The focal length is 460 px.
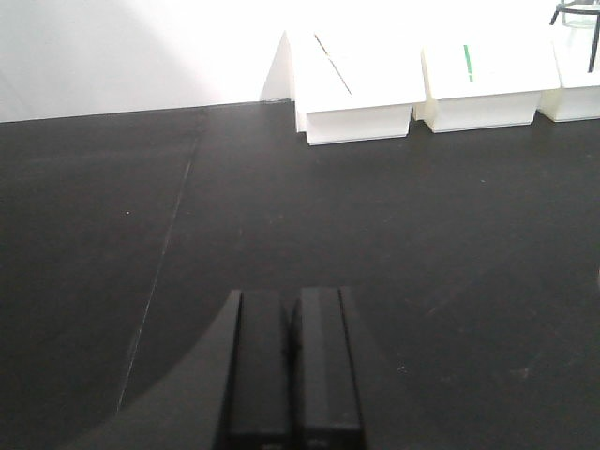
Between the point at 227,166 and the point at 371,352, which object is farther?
the point at 227,166

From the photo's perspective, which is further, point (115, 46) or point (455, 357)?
point (115, 46)

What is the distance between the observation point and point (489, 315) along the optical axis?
32.9 cm

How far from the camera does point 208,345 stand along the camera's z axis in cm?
9.1

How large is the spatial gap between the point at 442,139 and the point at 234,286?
1.147ft

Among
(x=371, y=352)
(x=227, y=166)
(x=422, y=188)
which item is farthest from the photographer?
(x=227, y=166)

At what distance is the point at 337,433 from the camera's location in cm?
7.0

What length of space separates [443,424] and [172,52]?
65.0 centimetres

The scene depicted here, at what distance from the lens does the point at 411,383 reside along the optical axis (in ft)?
0.94

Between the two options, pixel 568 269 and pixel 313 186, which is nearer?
pixel 568 269

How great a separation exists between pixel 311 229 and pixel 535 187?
23.4 cm

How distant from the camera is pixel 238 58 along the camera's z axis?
29.22 inches

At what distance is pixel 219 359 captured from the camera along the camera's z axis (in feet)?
0.28

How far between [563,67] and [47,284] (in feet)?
2.00

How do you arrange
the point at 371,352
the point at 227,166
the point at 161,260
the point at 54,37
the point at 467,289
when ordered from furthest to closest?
the point at 54,37
the point at 227,166
the point at 161,260
the point at 467,289
the point at 371,352

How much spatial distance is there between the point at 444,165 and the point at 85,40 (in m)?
0.56

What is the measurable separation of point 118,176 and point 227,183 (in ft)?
0.46

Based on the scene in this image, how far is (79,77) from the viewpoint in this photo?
737 millimetres

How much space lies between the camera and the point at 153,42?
28.42 inches

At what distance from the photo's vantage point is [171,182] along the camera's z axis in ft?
1.76

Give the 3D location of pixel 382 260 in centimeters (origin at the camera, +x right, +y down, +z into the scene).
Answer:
(7.9, 4.7, 38.7)

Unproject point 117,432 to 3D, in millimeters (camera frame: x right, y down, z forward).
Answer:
(-24, 31, 64)

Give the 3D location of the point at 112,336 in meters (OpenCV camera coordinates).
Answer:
(-0.128, 0.096, 0.338)
